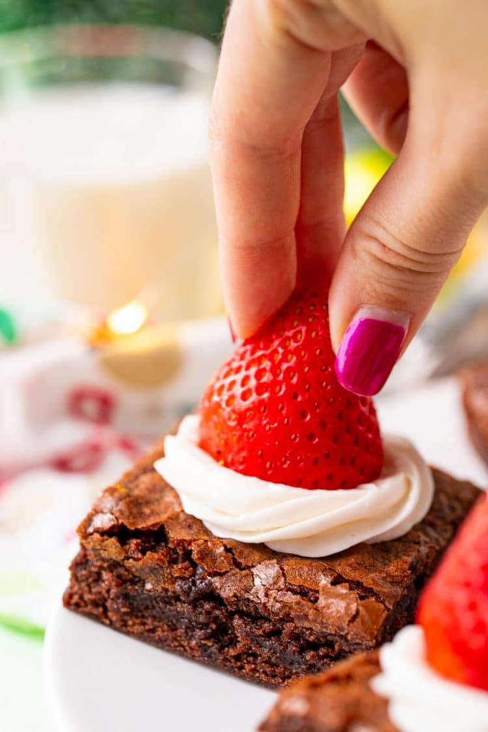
<question>How far is the point at (272, 394) from the white frosting located at (297, 505)?</question>
<answer>1.9 centimetres</answer>
<question>I want to know how far the white frosting located at (297, 505) is from the camera.</question>
<answer>23.3 centimetres</answer>
<question>Which is nearest the camera out of the point at (336, 405) and the point at (43, 484)?</question>
<answer>the point at (336, 405)</answer>
<question>How far off is the chocolate brownie located at (248, 583) from whoever took this picture?</question>
<answer>23.2 centimetres</answer>
<question>Tell me the distance from the viewpoint to the red strawberry located at (290, 407).</question>
<answer>23.6 centimetres</answer>
